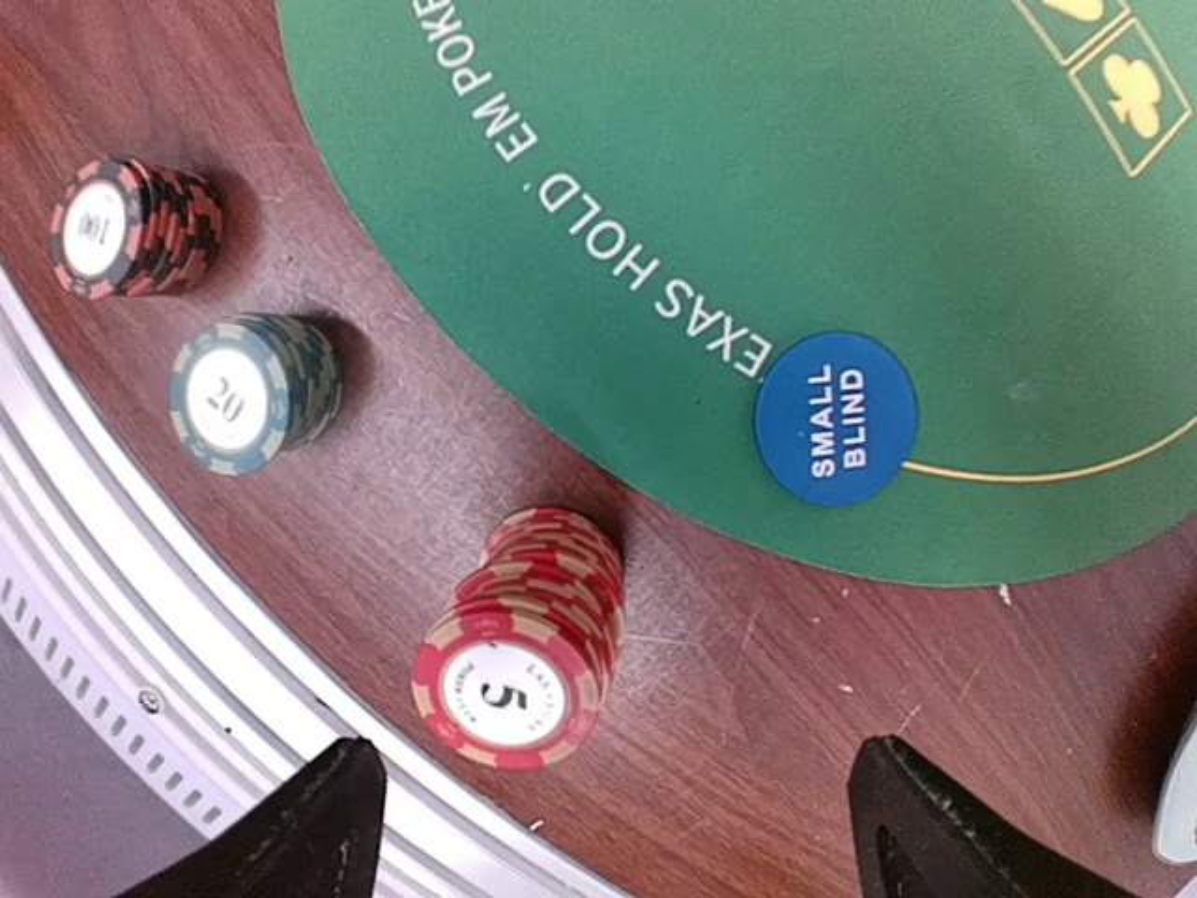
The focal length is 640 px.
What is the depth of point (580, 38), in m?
0.152
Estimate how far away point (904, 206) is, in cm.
16.0
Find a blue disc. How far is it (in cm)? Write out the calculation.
Position in the image: (836, 406)
Edge pixels: (836, 333), (836, 506)
Span in the image = 506 - 333 = 173 px
True span ~ 4.8 cm
Depth = focal length * true span / span in the image = 640 * 4.8 / 173 = 17.8 cm
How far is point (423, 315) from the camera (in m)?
0.168
